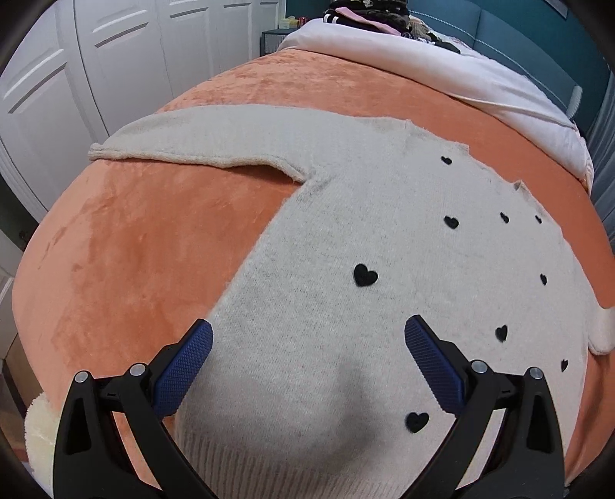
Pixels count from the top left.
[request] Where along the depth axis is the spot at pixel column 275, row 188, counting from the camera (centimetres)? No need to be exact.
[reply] 25 centimetres
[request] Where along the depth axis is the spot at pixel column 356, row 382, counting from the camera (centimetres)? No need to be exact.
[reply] 14 centimetres
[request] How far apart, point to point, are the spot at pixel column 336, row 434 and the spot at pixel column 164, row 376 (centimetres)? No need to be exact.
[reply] 12 centimetres
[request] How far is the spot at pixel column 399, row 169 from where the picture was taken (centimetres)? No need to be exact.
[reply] 26 centimetres
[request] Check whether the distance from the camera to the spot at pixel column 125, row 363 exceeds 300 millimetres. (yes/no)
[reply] No
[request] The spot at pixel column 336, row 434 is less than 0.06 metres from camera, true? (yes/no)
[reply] No
